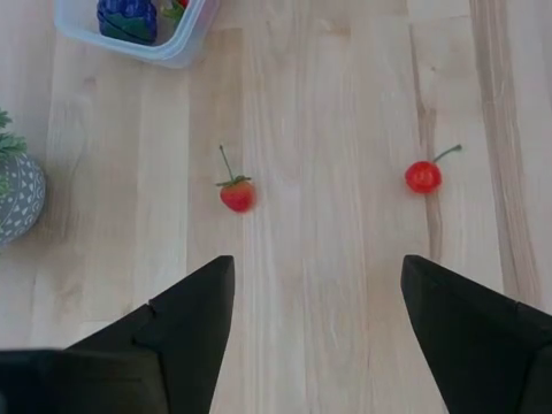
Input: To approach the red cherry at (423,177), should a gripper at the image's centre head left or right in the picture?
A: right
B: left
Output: A
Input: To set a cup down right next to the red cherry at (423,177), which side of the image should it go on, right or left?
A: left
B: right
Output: B
